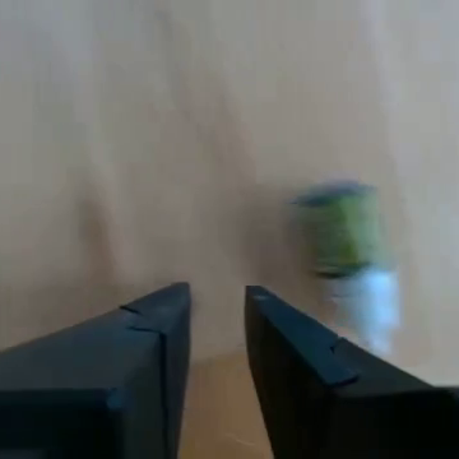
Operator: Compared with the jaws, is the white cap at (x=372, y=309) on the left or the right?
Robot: For alignment with the white cap at (x=372, y=309), the direction of travel is right.
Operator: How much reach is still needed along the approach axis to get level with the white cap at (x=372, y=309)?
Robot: Along the gripper's pointing direction, the white cap at (x=372, y=309) lies ahead of the fingertips by 13 mm.
